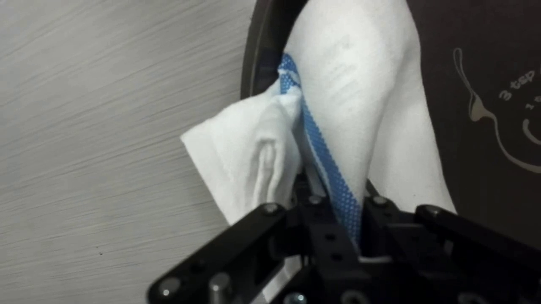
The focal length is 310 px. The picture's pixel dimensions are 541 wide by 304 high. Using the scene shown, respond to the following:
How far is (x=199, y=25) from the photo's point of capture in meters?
0.21

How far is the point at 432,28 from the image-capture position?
0.17 meters

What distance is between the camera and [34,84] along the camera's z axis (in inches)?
9.99

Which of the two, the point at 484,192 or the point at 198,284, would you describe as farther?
the point at 484,192

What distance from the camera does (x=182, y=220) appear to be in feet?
0.84

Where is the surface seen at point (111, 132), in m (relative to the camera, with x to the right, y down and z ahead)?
(-0.128, -0.016, 0.248)

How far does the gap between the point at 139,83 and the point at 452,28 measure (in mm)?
207

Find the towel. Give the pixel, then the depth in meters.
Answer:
[355,76], 0.139 meters

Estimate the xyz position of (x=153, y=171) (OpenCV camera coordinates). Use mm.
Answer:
(-95, 15, 249)

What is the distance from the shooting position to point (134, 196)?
262 millimetres

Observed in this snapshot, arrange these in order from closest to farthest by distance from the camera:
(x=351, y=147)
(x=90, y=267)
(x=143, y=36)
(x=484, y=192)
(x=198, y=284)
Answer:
(x=198, y=284), (x=351, y=147), (x=484, y=192), (x=143, y=36), (x=90, y=267)

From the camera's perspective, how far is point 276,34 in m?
0.15

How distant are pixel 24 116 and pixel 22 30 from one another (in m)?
0.07

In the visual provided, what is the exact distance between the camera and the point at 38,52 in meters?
0.24

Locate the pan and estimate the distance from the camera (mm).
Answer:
[482, 177], 189 mm

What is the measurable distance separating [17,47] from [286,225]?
26.9cm

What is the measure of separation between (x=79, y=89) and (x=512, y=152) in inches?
11.90

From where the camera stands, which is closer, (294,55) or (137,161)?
(294,55)

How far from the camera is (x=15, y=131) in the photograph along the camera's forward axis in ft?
0.90
